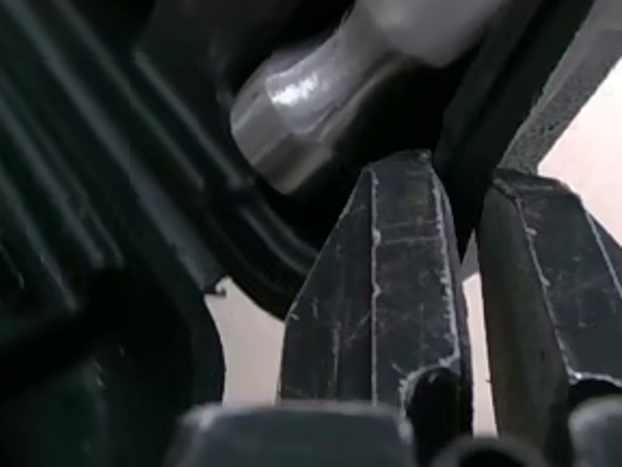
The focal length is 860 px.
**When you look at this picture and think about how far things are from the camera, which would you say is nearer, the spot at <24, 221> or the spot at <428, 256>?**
the spot at <428, 256>

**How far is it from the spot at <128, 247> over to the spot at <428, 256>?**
about 7.6 cm

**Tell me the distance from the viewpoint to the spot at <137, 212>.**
about 14.5 cm

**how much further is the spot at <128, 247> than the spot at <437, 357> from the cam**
about 7.6 cm

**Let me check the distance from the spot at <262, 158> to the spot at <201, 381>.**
about 3.5 cm

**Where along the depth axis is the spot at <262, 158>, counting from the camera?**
about 13.5 cm

